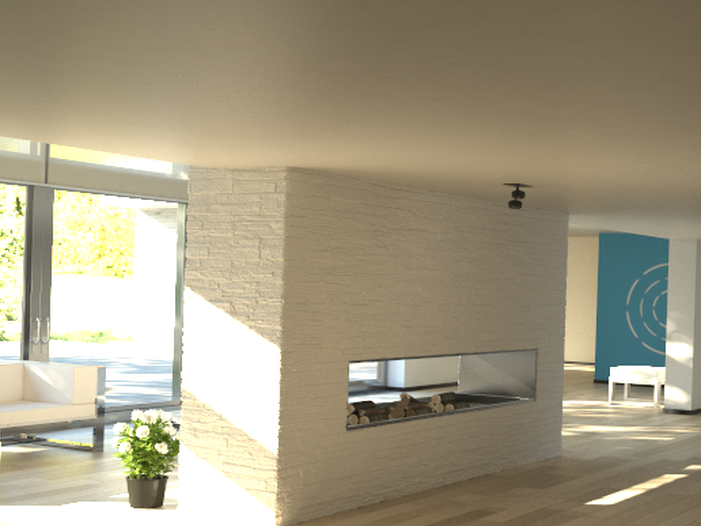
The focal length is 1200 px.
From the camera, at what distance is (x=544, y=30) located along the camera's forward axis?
2.87 metres

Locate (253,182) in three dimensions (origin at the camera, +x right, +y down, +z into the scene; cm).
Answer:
(-52, -44, 668)

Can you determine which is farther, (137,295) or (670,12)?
(137,295)

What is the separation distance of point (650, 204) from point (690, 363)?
5.31 metres

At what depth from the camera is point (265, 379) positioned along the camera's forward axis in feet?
21.6

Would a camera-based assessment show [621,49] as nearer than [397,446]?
Yes

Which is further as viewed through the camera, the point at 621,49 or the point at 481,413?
the point at 481,413

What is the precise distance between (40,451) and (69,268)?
2024mm

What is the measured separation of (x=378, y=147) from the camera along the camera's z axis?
547 centimetres

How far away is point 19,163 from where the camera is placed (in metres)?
10.2

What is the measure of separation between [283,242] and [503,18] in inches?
153

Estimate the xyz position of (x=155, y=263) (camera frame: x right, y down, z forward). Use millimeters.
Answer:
(-1829, 3, 11638)

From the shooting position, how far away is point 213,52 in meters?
3.37

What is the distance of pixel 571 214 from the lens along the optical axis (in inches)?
377

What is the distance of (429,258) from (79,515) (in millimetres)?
2658

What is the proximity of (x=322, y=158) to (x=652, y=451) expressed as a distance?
5.16 metres

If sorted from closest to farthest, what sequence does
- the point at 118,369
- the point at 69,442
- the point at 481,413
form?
the point at 481,413
the point at 69,442
the point at 118,369

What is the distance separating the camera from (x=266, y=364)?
660 cm

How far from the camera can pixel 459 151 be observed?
18.0 feet

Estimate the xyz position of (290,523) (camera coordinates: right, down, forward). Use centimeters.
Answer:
(-33, 143, 663)

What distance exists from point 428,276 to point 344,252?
97 cm

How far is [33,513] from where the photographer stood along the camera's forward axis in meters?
6.89

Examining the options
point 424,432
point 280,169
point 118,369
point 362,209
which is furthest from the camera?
point 118,369
